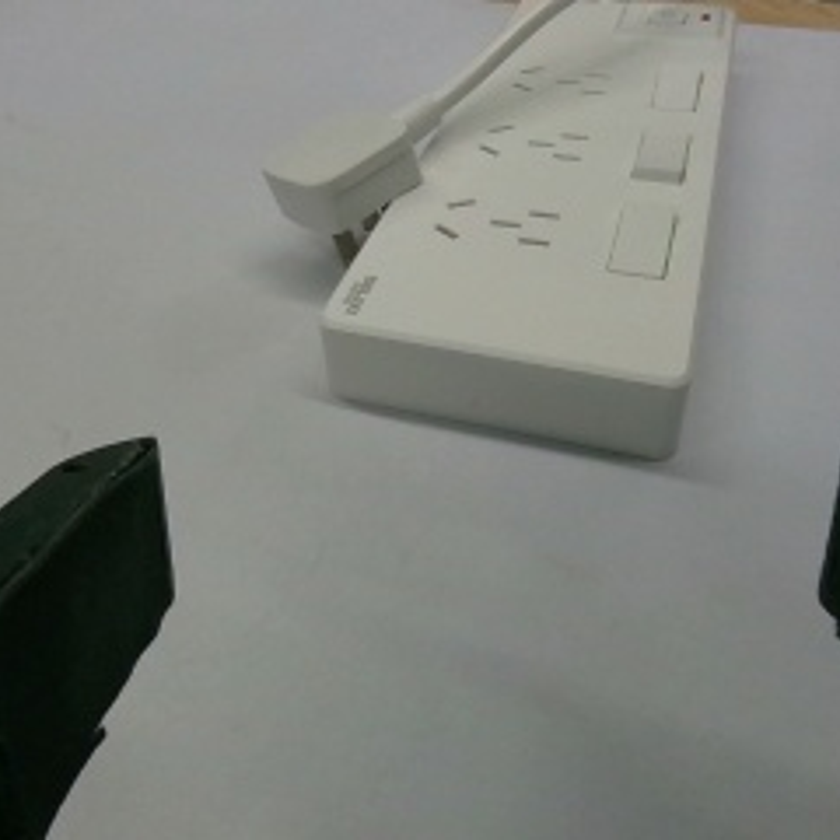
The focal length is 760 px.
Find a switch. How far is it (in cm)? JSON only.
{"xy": [649, 218], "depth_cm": 19.9}
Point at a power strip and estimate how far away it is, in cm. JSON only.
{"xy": [509, 313], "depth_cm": 17.8}
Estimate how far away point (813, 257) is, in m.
0.225
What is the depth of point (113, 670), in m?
0.080
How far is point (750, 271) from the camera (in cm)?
22.2
